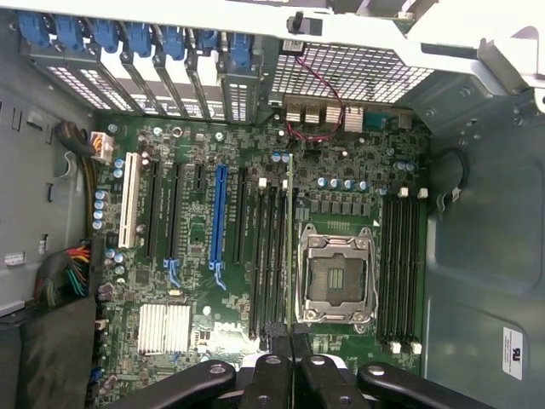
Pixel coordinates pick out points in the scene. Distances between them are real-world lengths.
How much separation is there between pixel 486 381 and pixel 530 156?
16.5cm

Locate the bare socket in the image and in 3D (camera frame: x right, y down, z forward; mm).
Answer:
[334, 276], at (60, 66, 325)

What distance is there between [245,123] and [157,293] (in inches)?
7.13

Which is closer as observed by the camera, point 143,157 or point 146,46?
point 146,46

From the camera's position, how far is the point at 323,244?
1.064 feet

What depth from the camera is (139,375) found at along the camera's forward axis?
30.7 cm

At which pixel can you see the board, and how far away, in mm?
(341,170), 334 mm

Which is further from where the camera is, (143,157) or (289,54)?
(143,157)

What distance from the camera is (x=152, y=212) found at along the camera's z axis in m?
0.310

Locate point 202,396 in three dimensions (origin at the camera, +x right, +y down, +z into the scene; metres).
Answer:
(-0.017, 0.046, 0.081)

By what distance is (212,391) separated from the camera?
83 millimetres

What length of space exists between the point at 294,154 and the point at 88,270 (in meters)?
0.213

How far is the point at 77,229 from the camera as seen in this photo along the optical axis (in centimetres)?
29.6

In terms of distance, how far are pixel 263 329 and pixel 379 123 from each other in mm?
231

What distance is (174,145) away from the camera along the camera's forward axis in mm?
321

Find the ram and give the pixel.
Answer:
[289,240]

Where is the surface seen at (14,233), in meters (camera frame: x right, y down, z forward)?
(-0.169, 0.016, 0.217)

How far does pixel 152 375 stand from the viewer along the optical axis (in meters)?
0.308

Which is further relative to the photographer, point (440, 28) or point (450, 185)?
point (450, 185)

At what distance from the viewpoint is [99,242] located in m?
0.298
